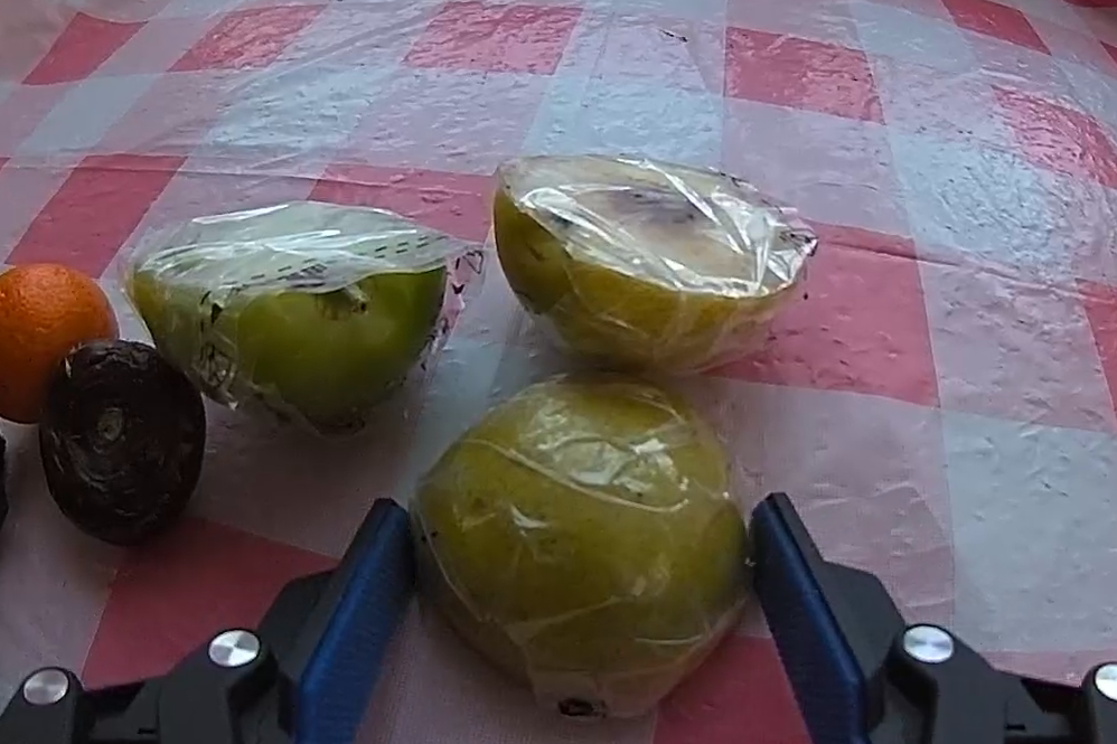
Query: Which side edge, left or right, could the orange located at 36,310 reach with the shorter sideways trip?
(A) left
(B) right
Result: (A)
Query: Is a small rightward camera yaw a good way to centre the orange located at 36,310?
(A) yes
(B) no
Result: (B)
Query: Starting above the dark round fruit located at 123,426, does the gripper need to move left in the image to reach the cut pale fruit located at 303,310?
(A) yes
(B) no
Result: (B)
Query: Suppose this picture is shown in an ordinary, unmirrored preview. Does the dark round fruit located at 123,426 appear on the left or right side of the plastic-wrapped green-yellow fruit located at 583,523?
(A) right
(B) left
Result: (B)
